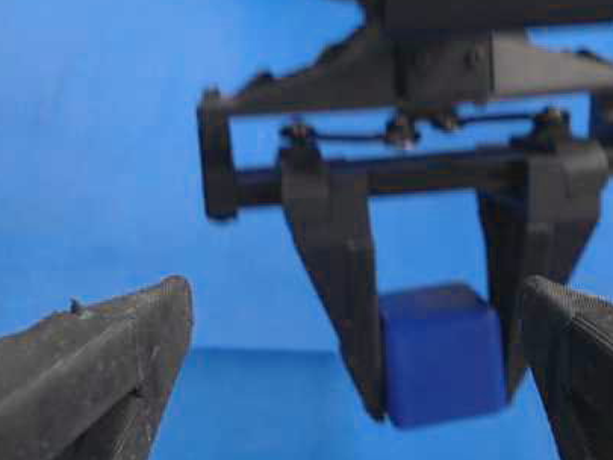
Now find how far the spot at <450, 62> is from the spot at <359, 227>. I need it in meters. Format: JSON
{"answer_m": 0.054}

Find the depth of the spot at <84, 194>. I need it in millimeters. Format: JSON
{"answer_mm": 472}

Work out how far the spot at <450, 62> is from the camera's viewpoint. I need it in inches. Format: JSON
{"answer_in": 10.5}

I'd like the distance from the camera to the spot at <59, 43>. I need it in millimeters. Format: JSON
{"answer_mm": 534}

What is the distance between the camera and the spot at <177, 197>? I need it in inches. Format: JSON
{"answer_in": 18.7}

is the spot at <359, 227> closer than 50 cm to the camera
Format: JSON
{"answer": true}

